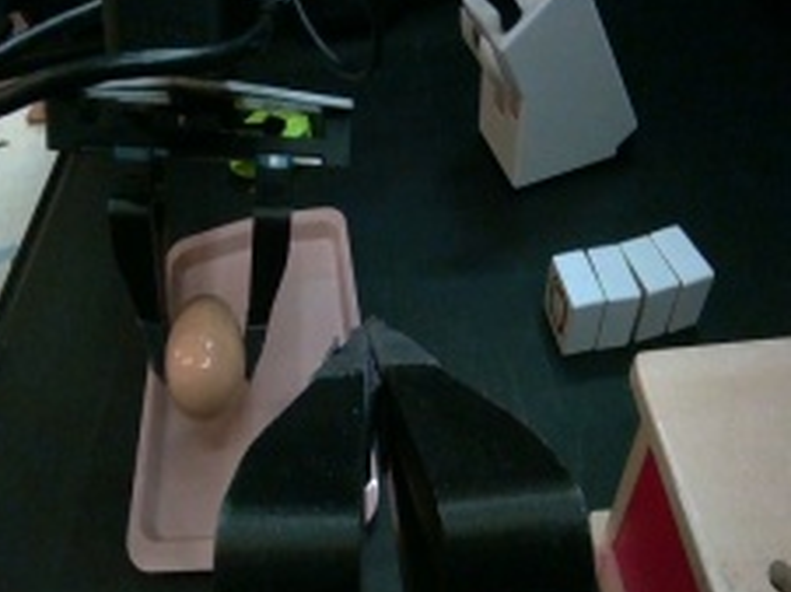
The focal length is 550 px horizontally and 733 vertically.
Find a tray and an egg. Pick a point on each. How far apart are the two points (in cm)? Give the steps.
Tray: at (187, 471), depth ≈ 33.7 cm
Egg: at (204, 352), depth ≈ 31.2 cm
Gap in the image plane ≈ 6.0 cm
Depth gap = 33.7 − 31.2 = 2.5 cm
Distance = √(gap in the image plane² + depth gap²) = √(6.0² + 2.5²) = 6.5 cm
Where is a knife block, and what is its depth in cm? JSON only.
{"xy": [554, 96], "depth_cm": 40.1}
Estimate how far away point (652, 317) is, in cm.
34.6
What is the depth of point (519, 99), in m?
0.400
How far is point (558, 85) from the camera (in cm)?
39.7
